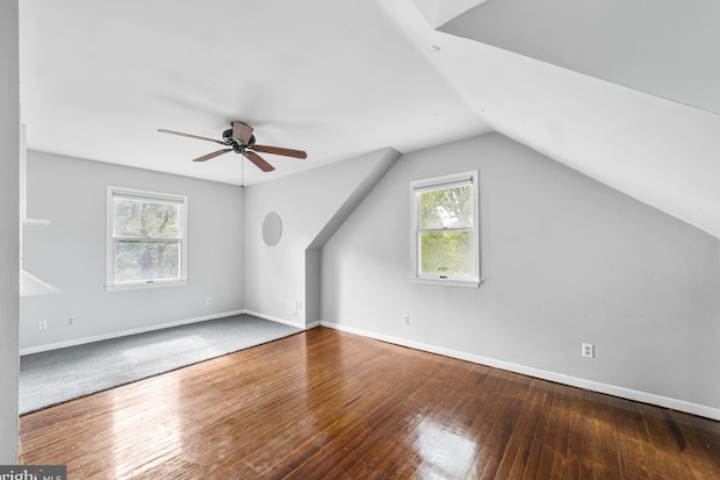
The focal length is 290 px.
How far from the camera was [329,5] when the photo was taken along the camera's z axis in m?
1.49

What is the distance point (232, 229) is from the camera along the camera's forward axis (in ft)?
17.8

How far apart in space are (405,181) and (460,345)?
2.14 m

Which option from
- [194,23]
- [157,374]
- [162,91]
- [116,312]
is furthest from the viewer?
[116,312]

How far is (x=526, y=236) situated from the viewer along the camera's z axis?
117 inches

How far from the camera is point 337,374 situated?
2.93 metres

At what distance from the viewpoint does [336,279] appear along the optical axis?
4509 millimetres

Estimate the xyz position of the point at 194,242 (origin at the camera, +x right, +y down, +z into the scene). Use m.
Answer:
(-2.85, 0.04, 4.88)

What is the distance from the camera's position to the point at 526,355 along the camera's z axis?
9.60ft

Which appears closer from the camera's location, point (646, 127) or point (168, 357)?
point (646, 127)

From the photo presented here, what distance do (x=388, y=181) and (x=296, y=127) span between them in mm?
1510

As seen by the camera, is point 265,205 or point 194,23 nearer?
point 194,23

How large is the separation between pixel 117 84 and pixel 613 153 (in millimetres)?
3435

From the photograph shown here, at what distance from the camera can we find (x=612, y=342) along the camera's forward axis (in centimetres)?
254

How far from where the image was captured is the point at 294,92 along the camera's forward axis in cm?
230

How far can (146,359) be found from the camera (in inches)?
128

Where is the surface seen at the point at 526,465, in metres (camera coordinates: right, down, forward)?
(1.02, 1.38, 1.74)

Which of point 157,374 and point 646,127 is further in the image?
point 157,374

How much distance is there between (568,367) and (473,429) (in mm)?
1337

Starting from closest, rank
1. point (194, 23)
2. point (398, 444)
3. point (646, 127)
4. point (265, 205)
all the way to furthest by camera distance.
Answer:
1. point (646, 127)
2. point (194, 23)
3. point (398, 444)
4. point (265, 205)

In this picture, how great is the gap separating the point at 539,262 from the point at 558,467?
1.76 meters

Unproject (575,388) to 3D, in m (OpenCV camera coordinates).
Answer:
(2.00, 1.38, 2.66)

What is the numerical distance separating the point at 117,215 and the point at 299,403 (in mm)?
3891
